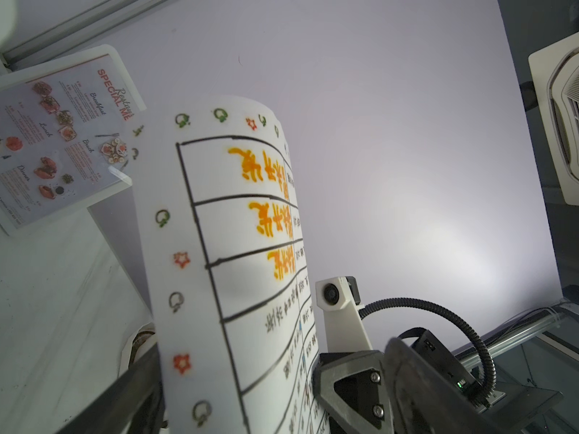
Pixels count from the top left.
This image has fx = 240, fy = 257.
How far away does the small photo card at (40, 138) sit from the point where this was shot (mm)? 305 millimeters
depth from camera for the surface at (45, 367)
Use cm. 28.7 centimeters
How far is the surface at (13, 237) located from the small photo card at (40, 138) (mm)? 126 millimeters
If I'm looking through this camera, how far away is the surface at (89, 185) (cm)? 33.1 centimeters
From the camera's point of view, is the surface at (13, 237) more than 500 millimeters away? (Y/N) N
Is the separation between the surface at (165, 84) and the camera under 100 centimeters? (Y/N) Y
